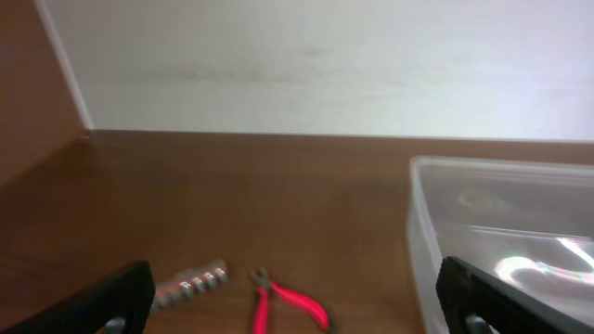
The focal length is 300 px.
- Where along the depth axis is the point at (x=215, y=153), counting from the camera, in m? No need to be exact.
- Roughly 0.59 meters from the viewpoint.
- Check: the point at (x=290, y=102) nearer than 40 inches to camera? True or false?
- true
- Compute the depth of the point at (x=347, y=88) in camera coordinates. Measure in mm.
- I'd say 589 millimeters.
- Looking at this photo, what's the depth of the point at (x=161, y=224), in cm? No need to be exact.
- I'd estimate 42 centimeters.
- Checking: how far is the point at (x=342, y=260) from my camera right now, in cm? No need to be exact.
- Looks like 36 centimeters.
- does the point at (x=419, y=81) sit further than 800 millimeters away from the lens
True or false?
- false
